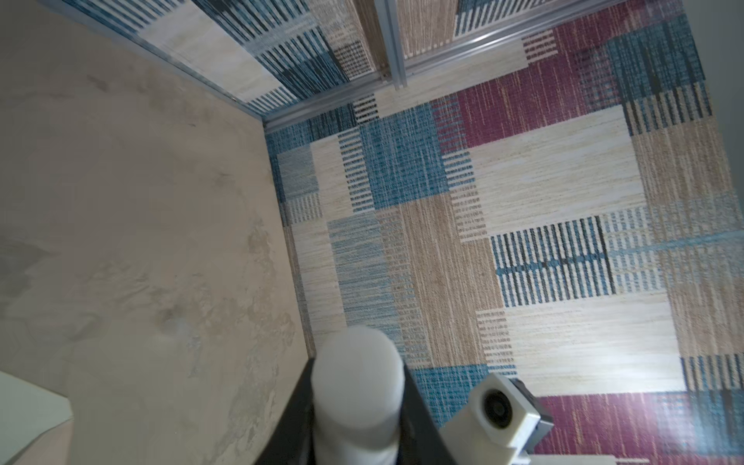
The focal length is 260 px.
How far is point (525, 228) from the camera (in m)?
0.591
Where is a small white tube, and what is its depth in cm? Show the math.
Location: (357, 378)
Endpoints: (313, 395), (402, 395)
Size in pixels = 402 − 313 = 89 px
Physical size ≈ 2.2 cm
Distance = focal length × physical size / size in pixels = 260 × 2.2 / 89 = 6.4 cm
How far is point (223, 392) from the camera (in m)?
0.423
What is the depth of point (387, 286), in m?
0.689
